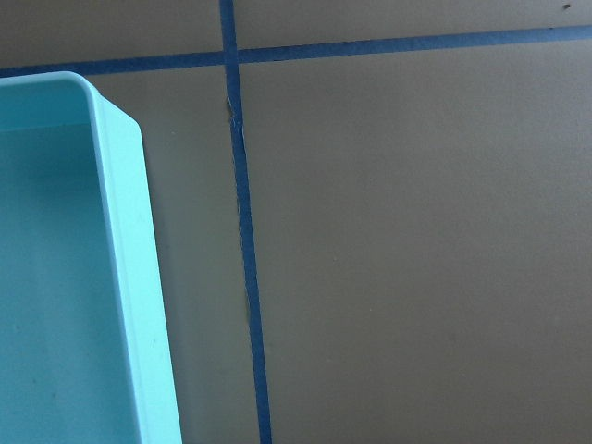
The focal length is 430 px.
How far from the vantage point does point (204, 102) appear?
0.327 metres

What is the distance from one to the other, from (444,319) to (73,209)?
0.307 m

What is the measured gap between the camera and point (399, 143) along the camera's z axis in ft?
1.102

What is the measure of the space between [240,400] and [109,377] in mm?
106

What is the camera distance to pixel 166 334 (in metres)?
0.340

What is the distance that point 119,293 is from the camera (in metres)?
0.235

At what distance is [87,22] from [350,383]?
0.348 m

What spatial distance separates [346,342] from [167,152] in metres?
0.209

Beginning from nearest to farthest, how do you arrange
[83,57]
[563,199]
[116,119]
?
[116,119] → [83,57] → [563,199]

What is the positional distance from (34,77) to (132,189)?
8.7 cm

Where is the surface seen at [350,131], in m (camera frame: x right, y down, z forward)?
(0.041, -0.069, 0.333)

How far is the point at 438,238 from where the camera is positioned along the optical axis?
1.133 ft

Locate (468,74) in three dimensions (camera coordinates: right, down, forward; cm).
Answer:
(13.3, -11.4, 33.2)

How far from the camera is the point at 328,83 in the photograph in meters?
0.329

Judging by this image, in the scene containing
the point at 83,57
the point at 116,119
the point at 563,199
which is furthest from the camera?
the point at 563,199

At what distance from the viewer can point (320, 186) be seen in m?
0.337

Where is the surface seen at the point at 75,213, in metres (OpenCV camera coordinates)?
(-0.170, -0.006, 0.328)

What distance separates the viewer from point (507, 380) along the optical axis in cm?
36.0

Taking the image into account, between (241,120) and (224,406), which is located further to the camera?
(224,406)

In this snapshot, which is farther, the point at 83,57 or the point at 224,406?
the point at 224,406

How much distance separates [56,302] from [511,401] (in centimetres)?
38.2

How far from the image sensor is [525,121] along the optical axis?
338 millimetres

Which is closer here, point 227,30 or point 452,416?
point 227,30
